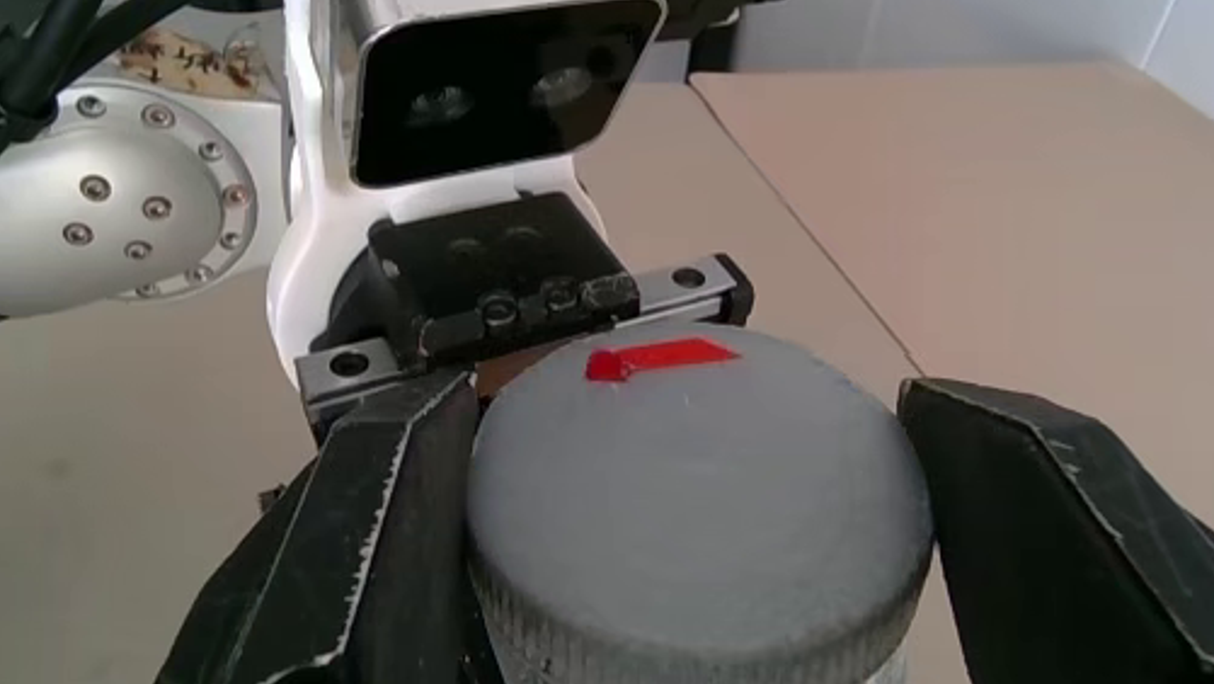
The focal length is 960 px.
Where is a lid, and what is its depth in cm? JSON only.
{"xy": [696, 483], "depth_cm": 9.3}
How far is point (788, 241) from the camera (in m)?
0.554
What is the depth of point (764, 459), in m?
0.096
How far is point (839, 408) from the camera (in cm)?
10.3
